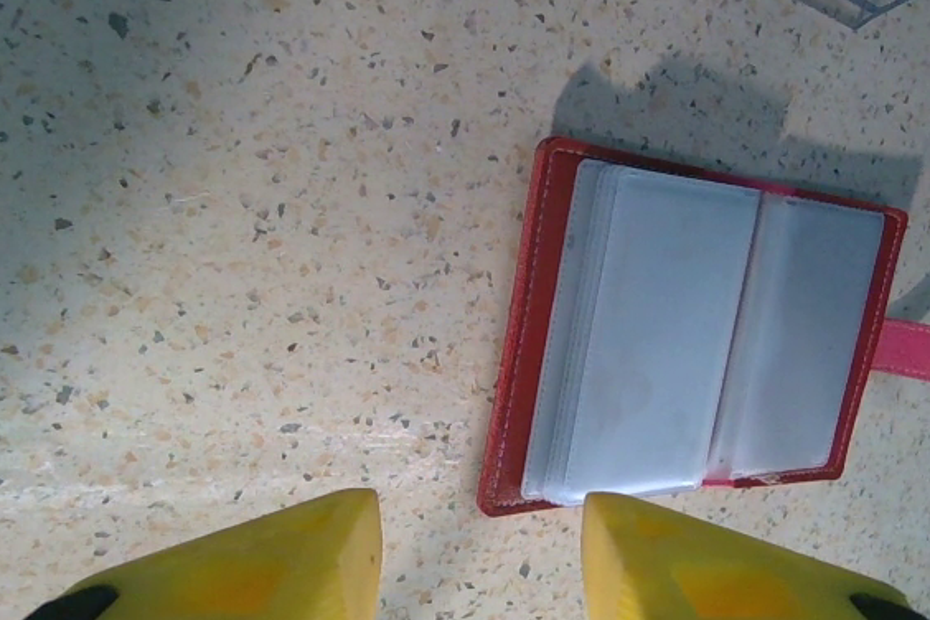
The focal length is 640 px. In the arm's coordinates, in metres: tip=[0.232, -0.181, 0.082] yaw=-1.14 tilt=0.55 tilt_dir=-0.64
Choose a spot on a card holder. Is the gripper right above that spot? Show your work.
Card holder: pixel (703, 330)
Where the gripper would land: (339, 374)
Offset right in the image ≈ 0.104 m
Offset up in the image ≈ 0.001 m
Image right, in the arm's axes = (cos(yaw), sin(yaw)) = (cos(-1.14), sin(-1.14)) = (0.418, -0.909)
Image up, in the arm's axes = (-sin(yaw), cos(yaw)) = (0.909, 0.418)
Move = offset right * image right + offset up * image up = 0.104 * (0.418, -0.909) + 0.001 * (0.909, 0.418) = (0.044, -0.094) m
Goal = tip + move = (0.232, -0.181) + (0.044, -0.094) = (0.276, -0.275) m
Length of the move = sqrt(0.044^2 + (-0.094)^2) = 0.104 m
Lined up (within 0.02 m)? 0.104 >= 0.02, so no
